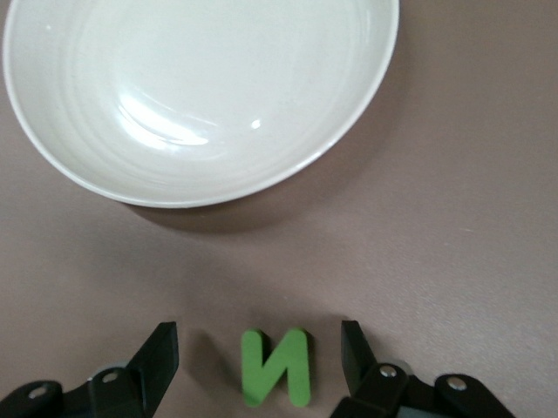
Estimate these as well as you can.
Give me the depth of the small green letter.
Options: 10 cm | 7 cm | 23 cm | 15 cm
Answer: 15 cm
In the wrist camera's image, what's the vertical gap between the small green letter and the gripper's pointing direction? A rough figure will do.
Answer: down: 1 cm
